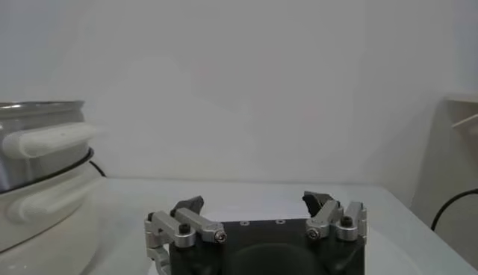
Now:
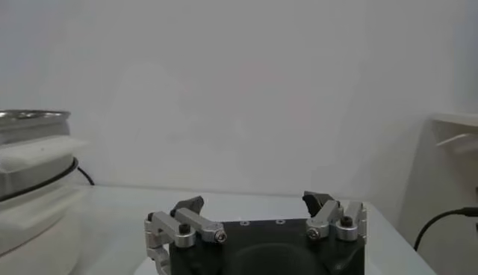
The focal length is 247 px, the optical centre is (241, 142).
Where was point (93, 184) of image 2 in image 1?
[105, 176]
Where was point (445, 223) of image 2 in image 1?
[461, 205]
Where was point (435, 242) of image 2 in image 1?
[450, 225]
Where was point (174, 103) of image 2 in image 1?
[182, 93]
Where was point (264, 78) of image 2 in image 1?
[273, 64]
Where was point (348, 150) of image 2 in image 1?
[360, 135]
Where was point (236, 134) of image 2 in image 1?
[246, 122]
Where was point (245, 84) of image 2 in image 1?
[254, 70]
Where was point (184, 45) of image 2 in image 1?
[190, 33]
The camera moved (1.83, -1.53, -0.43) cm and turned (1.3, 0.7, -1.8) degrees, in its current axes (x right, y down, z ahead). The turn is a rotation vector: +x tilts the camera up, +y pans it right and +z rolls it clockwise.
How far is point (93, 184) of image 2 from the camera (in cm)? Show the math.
Same point in image 1: (105, 176)
Lens distortion: small
Without the rotation = (105, 176) rotated by (-1.3, -0.7, 1.8) degrees = (99, 178)
Disparity in x = 99 - 93 = 6 px, too small to triangulate
Depth ≈ 67.5 cm
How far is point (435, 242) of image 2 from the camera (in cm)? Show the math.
Same point in image 1: (450, 225)
Lens distortion: small
Without the rotation = (450, 225) rotated by (-1.3, -0.7, 1.8) degrees = (444, 237)
Disparity in x = 444 - 435 = 9 px, too small to triangulate
Depth ≈ 61.6 cm
